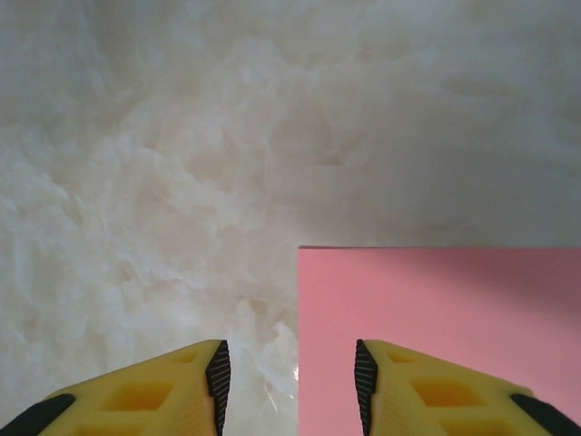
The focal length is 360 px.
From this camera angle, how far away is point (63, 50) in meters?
0.239

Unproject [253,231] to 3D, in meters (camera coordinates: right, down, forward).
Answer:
(-0.018, 0.004, 0.171)

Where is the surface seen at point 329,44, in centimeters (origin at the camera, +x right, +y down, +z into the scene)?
(1.7, -7.5, 15.1)

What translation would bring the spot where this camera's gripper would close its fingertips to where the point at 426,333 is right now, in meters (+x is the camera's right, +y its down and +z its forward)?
(0.051, 0.007, 0.042)

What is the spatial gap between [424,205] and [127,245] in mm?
169

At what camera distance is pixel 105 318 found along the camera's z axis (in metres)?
0.224

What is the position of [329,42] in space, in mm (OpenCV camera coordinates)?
(16, -76, 151)

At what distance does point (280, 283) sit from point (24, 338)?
0.232 metres

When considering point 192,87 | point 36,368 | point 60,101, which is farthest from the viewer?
point 36,368

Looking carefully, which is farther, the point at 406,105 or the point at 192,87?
the point at 192,87

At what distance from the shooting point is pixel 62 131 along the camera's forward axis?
24.2 centimetres

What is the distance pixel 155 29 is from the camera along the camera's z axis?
199 mm

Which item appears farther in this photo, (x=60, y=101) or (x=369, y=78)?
(x=60, y=101)

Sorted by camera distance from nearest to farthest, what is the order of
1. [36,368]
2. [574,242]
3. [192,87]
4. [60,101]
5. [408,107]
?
1. [574,242]
2. [408,107]
3. [192,87]
4. [60,101]
5. [36,368]

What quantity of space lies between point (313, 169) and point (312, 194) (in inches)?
0.43

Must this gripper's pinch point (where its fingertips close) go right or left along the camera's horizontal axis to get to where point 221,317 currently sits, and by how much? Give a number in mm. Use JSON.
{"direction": "left", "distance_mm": 35}

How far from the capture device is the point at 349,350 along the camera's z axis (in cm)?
15.0

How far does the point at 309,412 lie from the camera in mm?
159

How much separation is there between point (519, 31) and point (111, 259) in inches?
9.11

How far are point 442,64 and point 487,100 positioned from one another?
0.070ft

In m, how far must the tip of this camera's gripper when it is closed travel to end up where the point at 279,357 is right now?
0.078

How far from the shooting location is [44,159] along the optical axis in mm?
253

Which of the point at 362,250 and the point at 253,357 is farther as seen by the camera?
the point at 253,357

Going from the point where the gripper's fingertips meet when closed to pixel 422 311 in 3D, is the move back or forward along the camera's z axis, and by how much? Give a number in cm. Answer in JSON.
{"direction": "forward", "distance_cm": 4.2}

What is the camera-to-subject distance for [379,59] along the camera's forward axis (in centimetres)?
14.1

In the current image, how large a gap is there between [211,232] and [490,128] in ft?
0.430

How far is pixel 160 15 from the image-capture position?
196 millimetres
